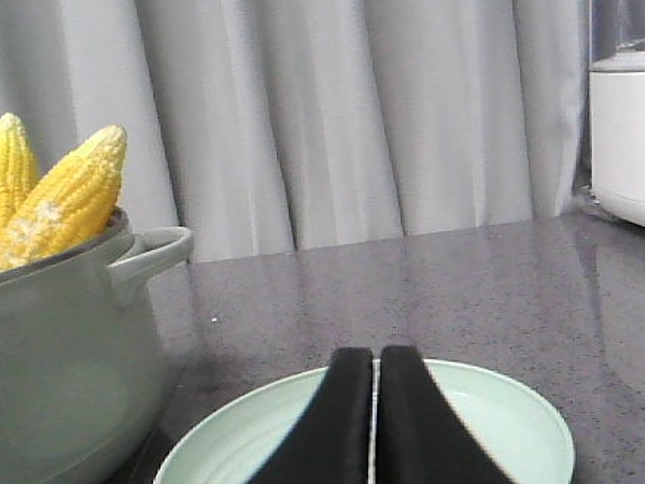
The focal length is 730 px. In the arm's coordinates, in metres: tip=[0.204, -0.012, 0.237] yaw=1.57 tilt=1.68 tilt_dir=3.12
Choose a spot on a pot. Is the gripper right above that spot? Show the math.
Pot: at (25, 390)
Where the gripper would land: below the image
Error right in the image ≈ -0.160 m
Error up in the image ≈ 0.198 m
Image right, in the arm's axes = (cos(yaw), sin(yaw)) = (cos(1.57), sin(1.57)) = (0.001, 1.000)
Image up, in the arm's axes = (-sin(yaw), cos(yaw)) = (-1.000, 0.001)
Move = error right × image right + error up × image up = -0.160 × (0.001, 1.000) + 0.198 × (-1.000, 0.001) = (-0.198, -0.160) m
New position = tip + move = (0.204, -0.012) + (-0.198, -0.160) = (0.006, -0.172) m
Length of the move = √((-0.198)² + (-0.160)²) = 0.255 m
Lined up (within 0.02 m)? 0.255 ≥ 0.02, so no
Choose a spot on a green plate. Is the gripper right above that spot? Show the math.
Green plate: at (524, 434)
Where the gripper would land: below the image
Error right in the image ≈ 0.067 m
Error up in the image ≈ 0.214 m
Image right, in the arm's axes = (cos(yaw), sin(yaw)) = (cos(1.57), sin(1.57)) = (0.001, 1.000)
Image up, in the arm's axes = (-sin(yaw), cos(yaw)) = (-1.000, 0.001)
Move = error right × image right + error up × image up = 0.067 × (0.001, 1.000) + 0.214 × (-1.000, 0.001) = (-0.214, 0.067) m
New position = tip + move = (0.204, -0.012) + (-0.214, 0.067) = (-0.010, 0.055) m
Length of the move = √((-0.214)² + 0.067²) = 0.224 m
Lined up (within 0.02 m)? 0.224 ≥ 0.02, so no
